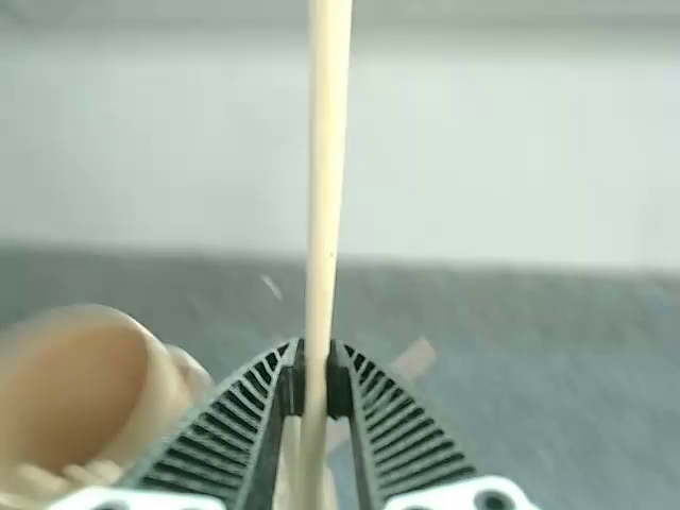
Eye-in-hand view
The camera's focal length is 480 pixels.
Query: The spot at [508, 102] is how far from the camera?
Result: 0.40 m
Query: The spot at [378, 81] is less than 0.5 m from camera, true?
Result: Yes
